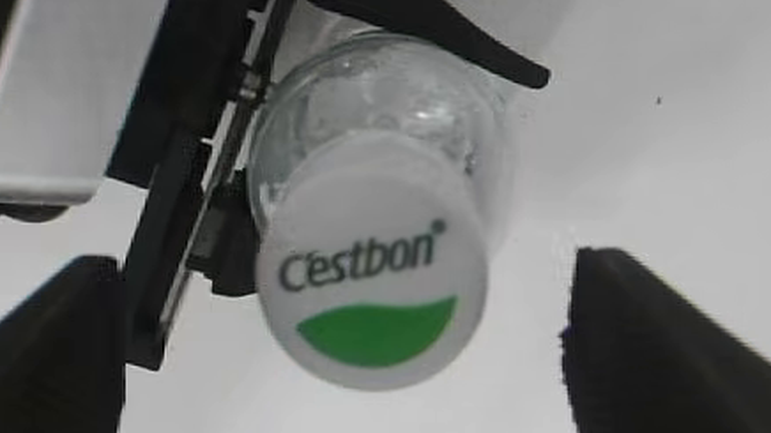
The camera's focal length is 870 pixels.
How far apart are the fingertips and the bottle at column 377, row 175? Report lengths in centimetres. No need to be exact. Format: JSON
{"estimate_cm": 2}
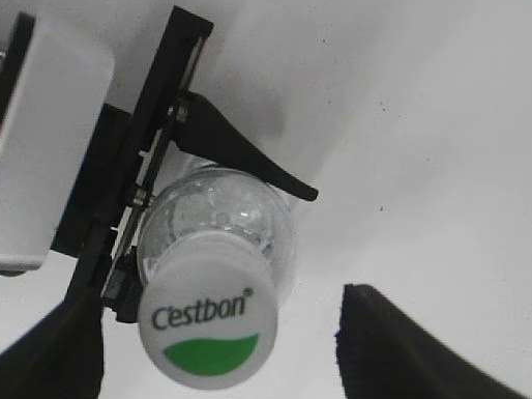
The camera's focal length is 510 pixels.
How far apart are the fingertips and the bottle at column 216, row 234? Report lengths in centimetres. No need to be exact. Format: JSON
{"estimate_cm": 2}
